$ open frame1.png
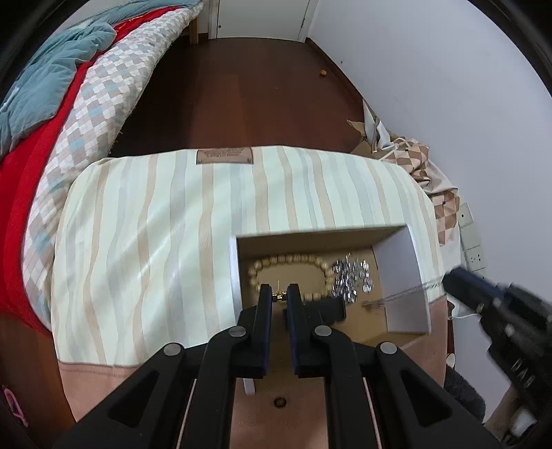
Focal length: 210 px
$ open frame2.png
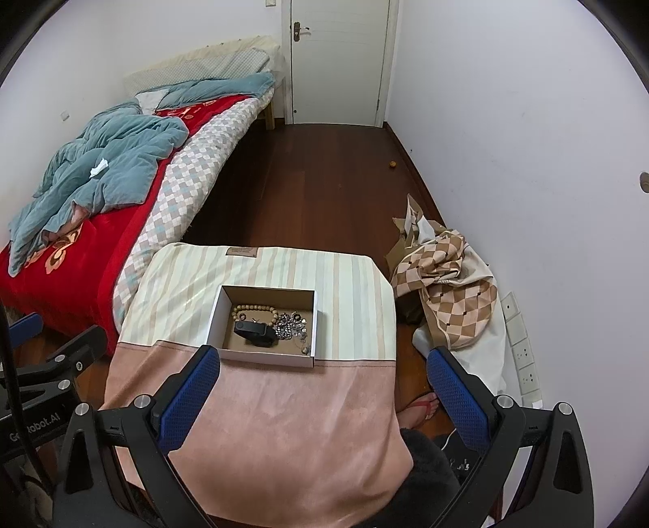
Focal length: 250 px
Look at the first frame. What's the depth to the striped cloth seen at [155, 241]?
19.9 cm
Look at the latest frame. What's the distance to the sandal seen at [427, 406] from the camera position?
69.4 cm
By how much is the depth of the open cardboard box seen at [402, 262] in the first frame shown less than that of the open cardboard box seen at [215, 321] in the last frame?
20.2 cm
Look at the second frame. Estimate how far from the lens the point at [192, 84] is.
139.5 cm
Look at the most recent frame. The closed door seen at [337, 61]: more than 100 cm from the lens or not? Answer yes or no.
yes
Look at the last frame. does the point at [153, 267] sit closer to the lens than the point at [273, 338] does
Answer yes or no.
no
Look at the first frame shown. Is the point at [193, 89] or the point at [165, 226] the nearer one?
the point at [165, 226]
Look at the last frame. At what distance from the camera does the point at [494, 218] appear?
76.5 cm
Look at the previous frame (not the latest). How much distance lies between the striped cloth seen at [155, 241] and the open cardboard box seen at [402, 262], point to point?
26.6 cm
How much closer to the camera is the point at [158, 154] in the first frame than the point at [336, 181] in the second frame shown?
124.4 cm
